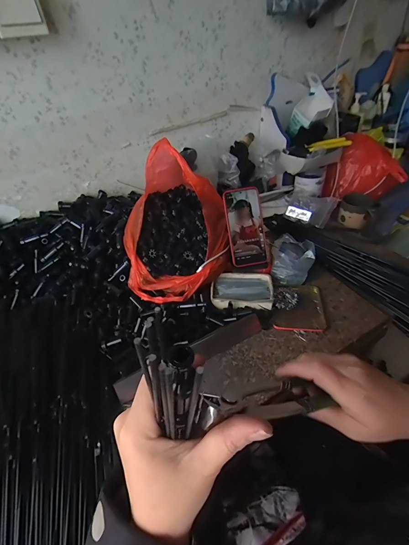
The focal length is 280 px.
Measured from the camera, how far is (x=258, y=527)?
35.24 inches

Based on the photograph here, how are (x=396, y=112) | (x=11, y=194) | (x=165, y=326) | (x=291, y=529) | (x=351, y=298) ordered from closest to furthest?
1. (x=165, y=326)
2. (x=351, y=298)
3. (x=11, y=194)
4. (x=291, y=529)
5. (x=396, y=112)

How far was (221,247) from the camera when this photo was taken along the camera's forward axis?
2.019 ft

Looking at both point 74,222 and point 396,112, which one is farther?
point 396,112

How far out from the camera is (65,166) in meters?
0.724

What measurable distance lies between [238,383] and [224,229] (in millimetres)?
313

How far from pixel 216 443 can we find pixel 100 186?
77.0 centimetres

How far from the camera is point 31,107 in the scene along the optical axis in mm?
625

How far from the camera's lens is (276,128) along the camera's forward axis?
88.9 cm

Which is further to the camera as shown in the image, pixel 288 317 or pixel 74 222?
pixel 74 222

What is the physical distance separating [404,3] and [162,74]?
0.875 metres

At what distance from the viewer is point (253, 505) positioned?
3.081ft

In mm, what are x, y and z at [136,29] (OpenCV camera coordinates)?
(-154, -547, 641)

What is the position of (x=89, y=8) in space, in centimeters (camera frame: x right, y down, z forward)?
(-23.6, -54.0, 58.2)

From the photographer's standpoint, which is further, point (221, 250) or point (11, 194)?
point (11, 194)

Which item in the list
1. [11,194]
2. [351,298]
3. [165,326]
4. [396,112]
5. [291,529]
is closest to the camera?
[165,326]

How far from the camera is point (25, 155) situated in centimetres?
67.1

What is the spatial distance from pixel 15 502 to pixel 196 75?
3.075 feet

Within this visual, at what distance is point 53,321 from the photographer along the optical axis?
0.548 m

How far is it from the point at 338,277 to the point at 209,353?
0.344 m

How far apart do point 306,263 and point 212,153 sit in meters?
0.401

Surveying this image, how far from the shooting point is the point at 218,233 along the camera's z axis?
0.621 meters

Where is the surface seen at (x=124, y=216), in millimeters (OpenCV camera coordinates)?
(-190, -135, 679)
